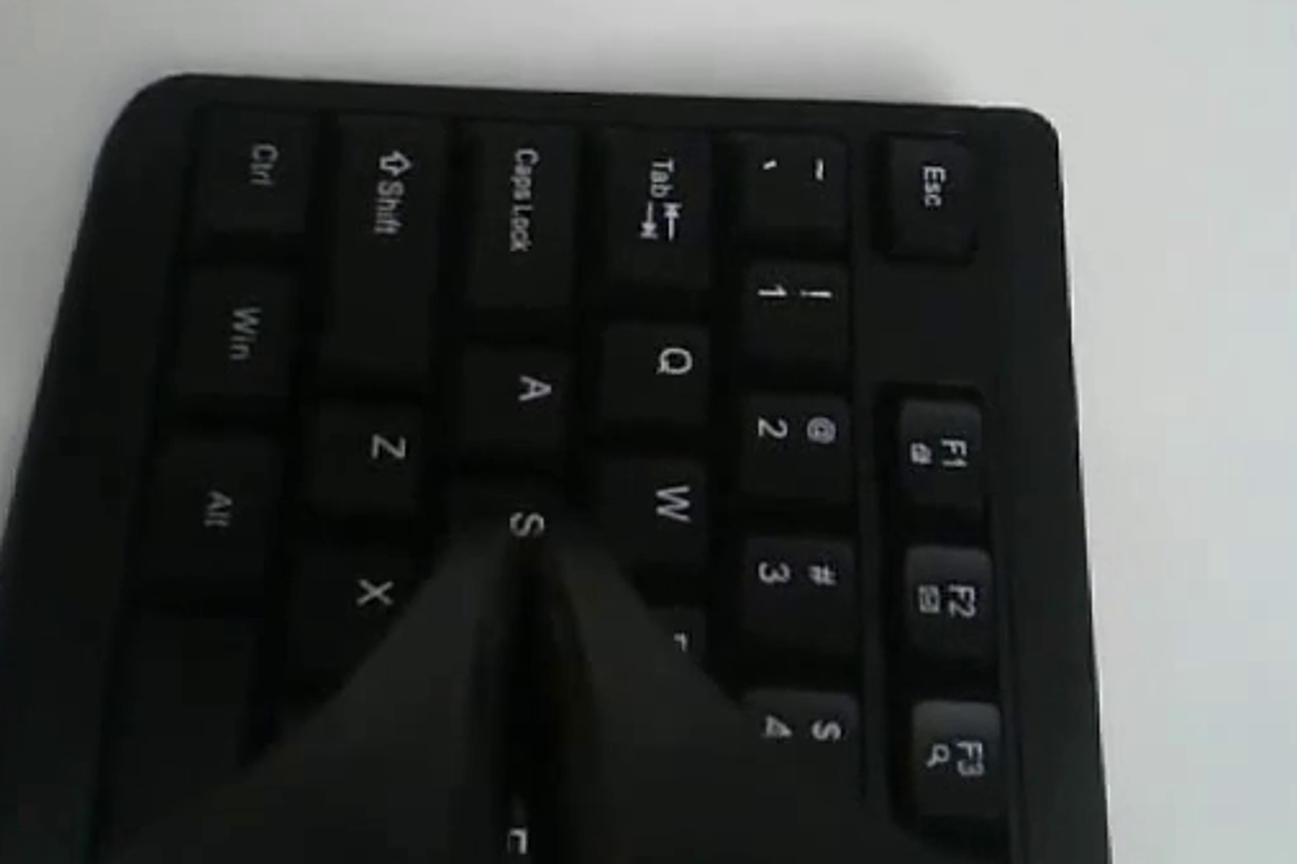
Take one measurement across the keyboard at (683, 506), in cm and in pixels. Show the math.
True span ≈ 14.3 cm
Endpoints: (6, 533), (1077, 491)
Span in pixels = √((1077 − 6)² + (533 − 491)²) = 1072 px
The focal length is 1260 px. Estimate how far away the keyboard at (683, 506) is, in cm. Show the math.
Depth = focal length × true span / span in pixels = 1260 × 14.3 / 1072 = 16.8 cm
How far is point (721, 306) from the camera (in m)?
0.173
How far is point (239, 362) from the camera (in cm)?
17.0
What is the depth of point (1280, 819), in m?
0.175
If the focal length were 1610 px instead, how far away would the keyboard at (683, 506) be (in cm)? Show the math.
Depth = focal length × true span / span in pixels = 1610 × 14.3 / 1072 = 21.5 cm
